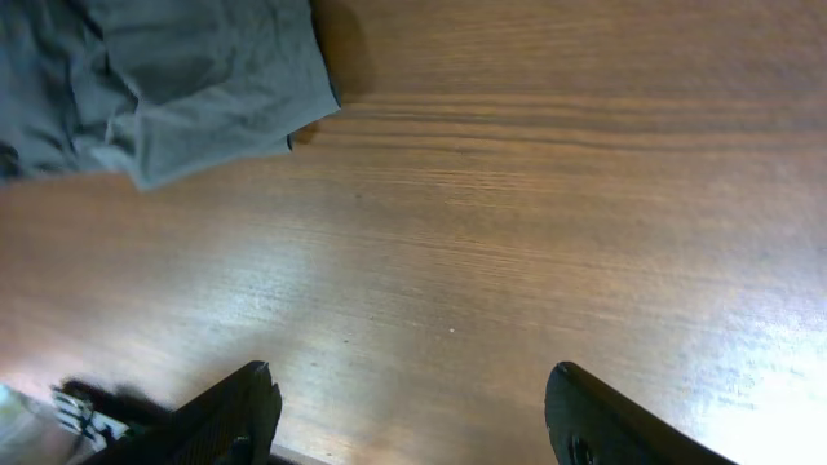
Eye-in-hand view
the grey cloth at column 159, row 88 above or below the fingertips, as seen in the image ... above
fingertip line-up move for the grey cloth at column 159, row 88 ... 8.0in left, 1.5in up
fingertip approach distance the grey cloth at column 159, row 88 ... 11.1in
